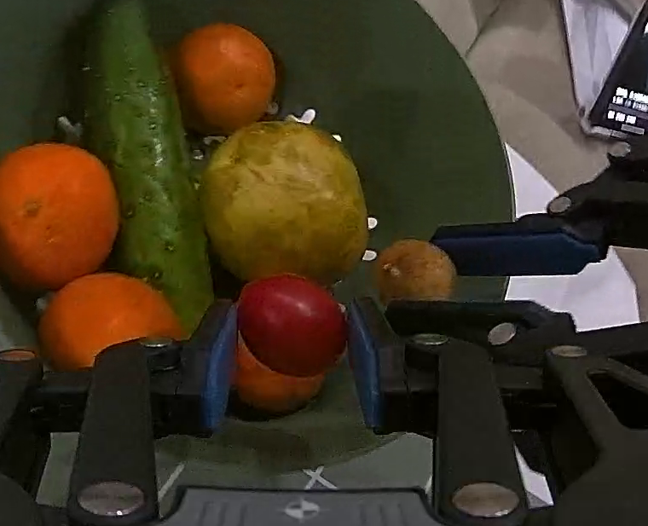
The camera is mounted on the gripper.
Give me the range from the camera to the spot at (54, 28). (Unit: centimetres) ~20.0 cm
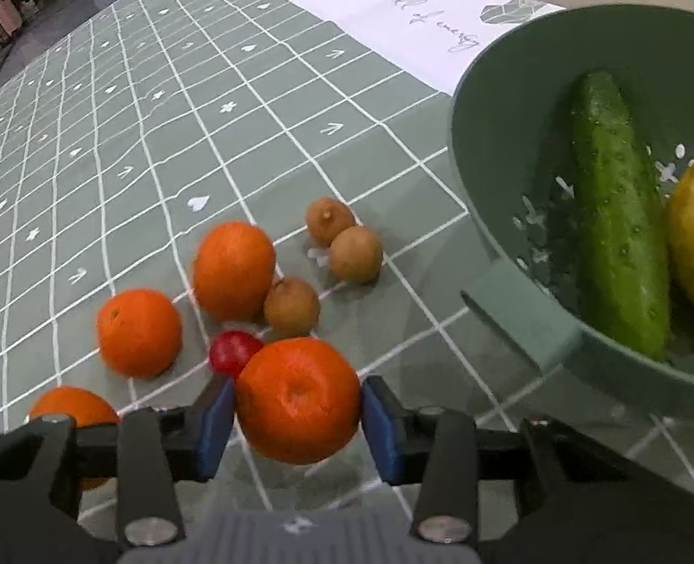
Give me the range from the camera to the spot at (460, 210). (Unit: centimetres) ~25.2 cm
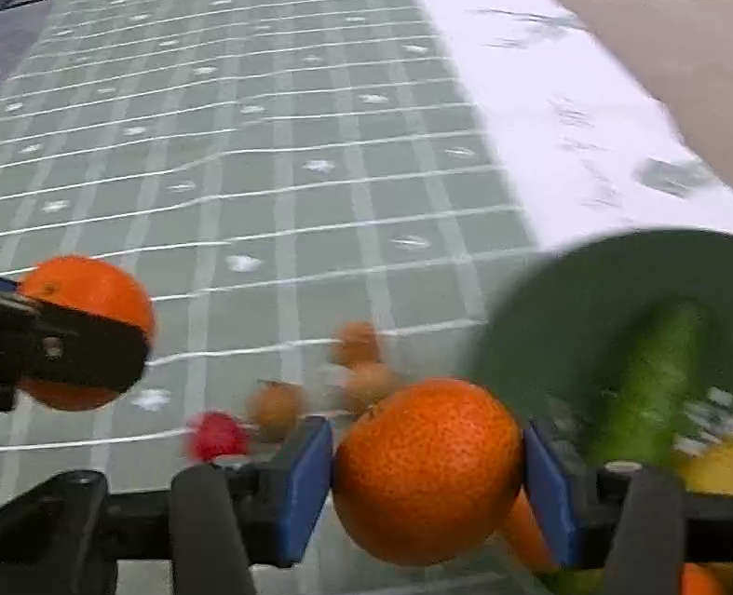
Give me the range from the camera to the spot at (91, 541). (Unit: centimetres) ~7.9 cm
